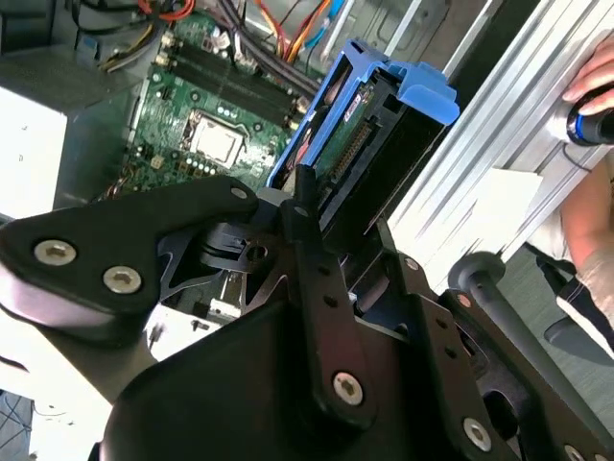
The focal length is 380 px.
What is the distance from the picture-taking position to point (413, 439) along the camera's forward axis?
0.228 ft

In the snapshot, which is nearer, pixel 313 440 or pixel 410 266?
pixel 313 440

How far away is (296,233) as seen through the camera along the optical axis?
4.14 inches

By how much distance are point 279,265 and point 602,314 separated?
0.72 meters

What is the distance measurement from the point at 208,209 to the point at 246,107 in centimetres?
34.2

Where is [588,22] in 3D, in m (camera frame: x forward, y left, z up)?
(0.387, -0.290, 0.212)

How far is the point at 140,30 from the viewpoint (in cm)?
37.8

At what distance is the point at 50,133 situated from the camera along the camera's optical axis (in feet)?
0.96

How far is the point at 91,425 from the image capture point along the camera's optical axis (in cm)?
6.4

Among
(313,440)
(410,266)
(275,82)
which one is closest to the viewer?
(313,440)

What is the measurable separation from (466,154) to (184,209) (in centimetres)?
43.7

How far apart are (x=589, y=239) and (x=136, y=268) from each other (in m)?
0.78

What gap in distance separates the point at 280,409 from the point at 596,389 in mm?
2607

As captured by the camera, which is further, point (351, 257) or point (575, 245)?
point (575, 245)

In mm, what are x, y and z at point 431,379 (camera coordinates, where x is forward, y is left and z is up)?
(77, -25, -31)

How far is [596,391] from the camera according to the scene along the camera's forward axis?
6.576 ft

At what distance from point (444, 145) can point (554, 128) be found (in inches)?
4.97

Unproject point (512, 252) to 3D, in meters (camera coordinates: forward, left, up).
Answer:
(0.529, -0.290, -0.033)

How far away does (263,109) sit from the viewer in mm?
414

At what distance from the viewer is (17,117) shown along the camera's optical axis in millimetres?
286

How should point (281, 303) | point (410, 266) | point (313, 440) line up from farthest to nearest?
point (410, 266) → point (281, 303) → point (313, 440)

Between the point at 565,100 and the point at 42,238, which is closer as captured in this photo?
the point at 42,238

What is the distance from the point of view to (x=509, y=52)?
0.40m
